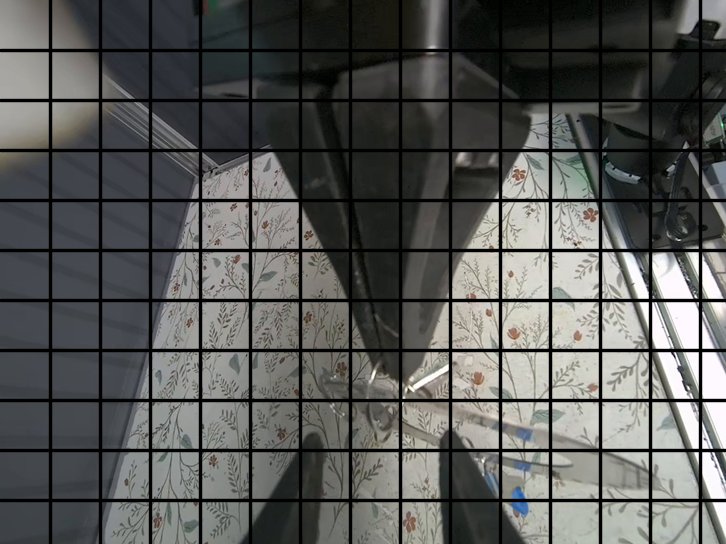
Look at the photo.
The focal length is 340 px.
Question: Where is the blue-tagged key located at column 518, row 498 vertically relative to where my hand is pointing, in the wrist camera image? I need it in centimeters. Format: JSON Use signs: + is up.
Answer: {"up_cm": -21.8}

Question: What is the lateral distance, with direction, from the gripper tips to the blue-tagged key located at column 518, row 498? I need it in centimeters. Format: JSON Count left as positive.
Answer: {"left_cm": -12.4}

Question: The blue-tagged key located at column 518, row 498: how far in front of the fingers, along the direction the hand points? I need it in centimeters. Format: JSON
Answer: {"value_cm": 11.1}

